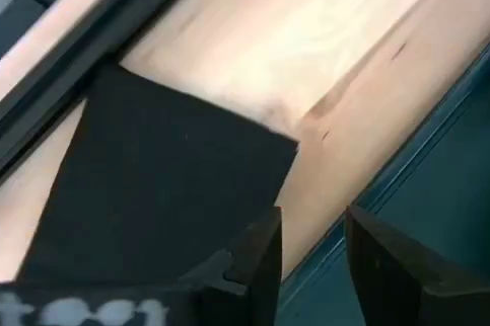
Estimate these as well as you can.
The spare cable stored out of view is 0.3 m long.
Does the point at (154, 192) lie left or right of the jaws? Tell me briefly.
=> Confirmed: left.
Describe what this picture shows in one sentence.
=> A dark gripper reaches over a pale wooden surface with a flat black piece lying on it, beside a dark teal area.
Along the approach vector, what's the offset from the TCP to the point at (154, 192) in millimeters? Tell me briefly.
=> Roughly 78 mm.
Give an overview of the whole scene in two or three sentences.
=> A flat black piece lies on a light wood-grained surface, with a long black strip or rail running diagonally across the upper left. A dark teal surface with a ridged edge fills the lower right. The black jaws of a gripper come in from the bottom, and blurry pale lettering shows on a dark part in the lower left corner.
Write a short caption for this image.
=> Gripper over a black piece on wood
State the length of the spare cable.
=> The spare cable is 0.3 m long.
